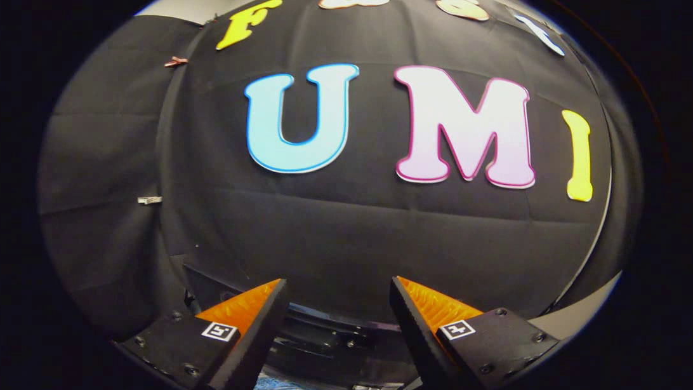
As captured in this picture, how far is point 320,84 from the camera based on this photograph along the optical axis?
1.485 ft

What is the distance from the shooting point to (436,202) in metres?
0.422

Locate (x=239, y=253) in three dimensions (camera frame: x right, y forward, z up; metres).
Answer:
(-0.352, 0.597, -0.222)

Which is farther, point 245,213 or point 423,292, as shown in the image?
point 245,213

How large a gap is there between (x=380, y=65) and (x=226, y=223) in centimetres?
69.4

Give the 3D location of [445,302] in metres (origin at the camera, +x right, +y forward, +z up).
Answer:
(0.060, 0.099, -0.074)

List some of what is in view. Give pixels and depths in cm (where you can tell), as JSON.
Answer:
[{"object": "booth wall", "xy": [323, 226], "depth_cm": 50.0}, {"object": "washing machine", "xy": [336, 347]}, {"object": "black cloth wall", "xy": [375, 239], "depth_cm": 47.0}]

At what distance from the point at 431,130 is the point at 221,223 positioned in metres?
0.690

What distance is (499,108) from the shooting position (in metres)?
0.345

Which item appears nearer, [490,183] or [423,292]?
[423,292]

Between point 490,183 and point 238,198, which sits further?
point 238,198

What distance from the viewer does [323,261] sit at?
0.514 meters

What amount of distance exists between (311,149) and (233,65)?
0.517m

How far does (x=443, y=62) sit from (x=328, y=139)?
0.371 m

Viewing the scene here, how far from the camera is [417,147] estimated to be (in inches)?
16.46

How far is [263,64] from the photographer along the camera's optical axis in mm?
485

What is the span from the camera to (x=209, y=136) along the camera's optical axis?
0.569m

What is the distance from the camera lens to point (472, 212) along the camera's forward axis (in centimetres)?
40.2
